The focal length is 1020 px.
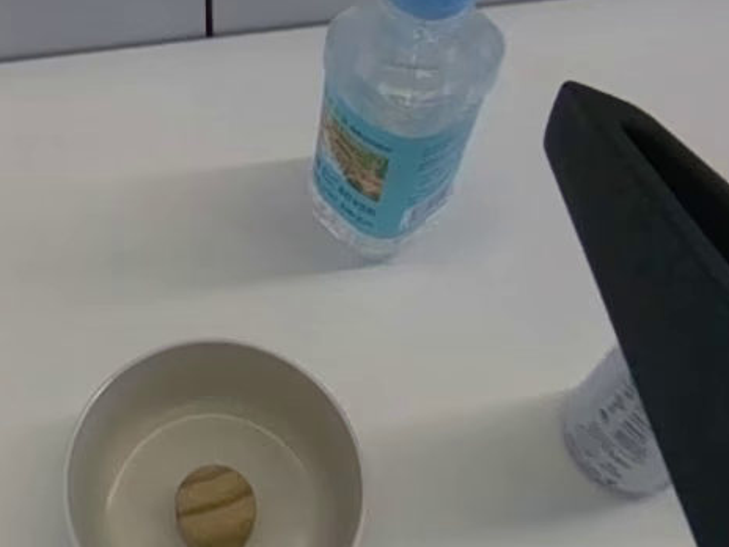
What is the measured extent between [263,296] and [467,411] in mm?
103

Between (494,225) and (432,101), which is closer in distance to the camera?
(432,101)

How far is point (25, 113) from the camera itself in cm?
52.2

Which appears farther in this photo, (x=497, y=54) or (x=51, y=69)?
(x=51, y=69)

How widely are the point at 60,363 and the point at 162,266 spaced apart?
0.069 metres

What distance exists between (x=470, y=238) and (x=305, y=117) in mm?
103

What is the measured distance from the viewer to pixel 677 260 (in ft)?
0.347

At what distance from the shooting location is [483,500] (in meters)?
0.466

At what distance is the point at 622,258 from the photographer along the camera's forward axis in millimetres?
116

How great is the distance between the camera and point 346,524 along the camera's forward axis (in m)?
0.422

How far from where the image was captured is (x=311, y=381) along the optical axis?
0.432 metres

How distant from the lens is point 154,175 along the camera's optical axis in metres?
0.515

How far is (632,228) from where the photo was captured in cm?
11.3

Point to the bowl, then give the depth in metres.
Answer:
(300,539), 0.436 metres

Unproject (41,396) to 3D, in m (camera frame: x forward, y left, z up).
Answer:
(0.457, 0.148, -0.058)

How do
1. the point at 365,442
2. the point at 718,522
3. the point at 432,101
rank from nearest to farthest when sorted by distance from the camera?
1. the point at 718,522
2. the point at 432,101
3. the point at 365,442

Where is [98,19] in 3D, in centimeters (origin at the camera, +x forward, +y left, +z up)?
(52.7, 14.2, 13.7)

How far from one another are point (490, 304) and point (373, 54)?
0.515 feet
